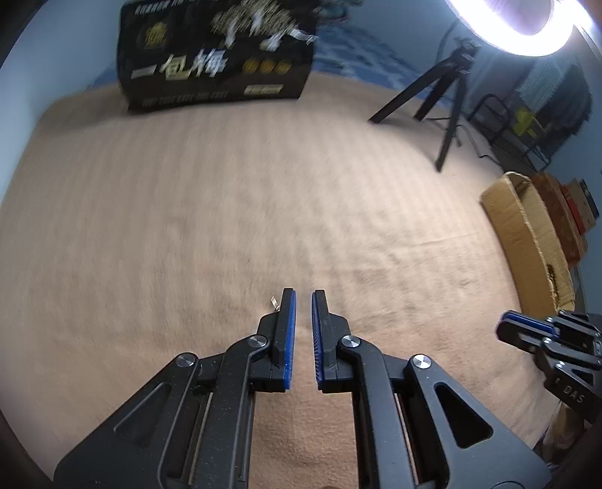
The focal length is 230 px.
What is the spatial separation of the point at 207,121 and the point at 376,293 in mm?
242

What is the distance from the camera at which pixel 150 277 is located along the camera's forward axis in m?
0.137

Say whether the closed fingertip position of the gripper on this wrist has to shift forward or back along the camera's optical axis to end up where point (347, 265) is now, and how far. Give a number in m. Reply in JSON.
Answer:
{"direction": "forward", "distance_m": 0.045}

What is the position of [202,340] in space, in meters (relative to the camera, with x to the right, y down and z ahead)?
(-0.063, 0.066, 0.128)

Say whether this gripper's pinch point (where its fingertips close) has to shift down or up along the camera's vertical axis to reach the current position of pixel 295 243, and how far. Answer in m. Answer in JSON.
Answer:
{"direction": "up", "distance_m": 0.030}

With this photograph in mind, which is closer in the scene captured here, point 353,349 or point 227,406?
point 227,406

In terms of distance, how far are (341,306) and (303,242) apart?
0.056 metres

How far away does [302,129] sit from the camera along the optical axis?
0.797ft

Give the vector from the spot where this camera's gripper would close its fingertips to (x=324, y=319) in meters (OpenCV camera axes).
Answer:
(0.010, -0.001, -0.038)

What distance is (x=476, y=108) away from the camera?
4.072 ft

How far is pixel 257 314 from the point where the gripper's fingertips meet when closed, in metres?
0.036

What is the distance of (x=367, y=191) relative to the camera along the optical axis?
0.716ft

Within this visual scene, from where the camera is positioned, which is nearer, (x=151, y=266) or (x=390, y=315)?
(x=151, y=266)

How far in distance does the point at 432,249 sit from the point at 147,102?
1.170 feet

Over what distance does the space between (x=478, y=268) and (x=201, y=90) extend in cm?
38.0

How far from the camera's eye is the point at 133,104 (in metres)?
0.190

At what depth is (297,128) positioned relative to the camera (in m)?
0.242

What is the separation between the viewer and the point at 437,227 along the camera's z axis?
22.0 centimetres

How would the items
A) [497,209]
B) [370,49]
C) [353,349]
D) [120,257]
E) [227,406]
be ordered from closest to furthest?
[227,406] → [353,349] → [120,257] → [497,209] → [370,49]

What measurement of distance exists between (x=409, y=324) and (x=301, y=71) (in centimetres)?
29.8

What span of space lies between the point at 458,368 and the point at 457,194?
224 millimetres

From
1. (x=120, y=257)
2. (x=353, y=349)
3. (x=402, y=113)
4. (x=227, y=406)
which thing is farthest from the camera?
(x=402, y=113)

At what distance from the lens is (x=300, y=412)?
11.8 cm

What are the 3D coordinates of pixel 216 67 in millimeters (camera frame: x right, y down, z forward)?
(-95, -190, 195)

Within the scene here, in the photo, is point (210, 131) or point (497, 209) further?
point (497, 209)

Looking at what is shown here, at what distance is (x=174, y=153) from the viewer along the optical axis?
19.0 cm

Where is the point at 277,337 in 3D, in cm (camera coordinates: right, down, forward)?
(-0.9, 3.7, 8.0)
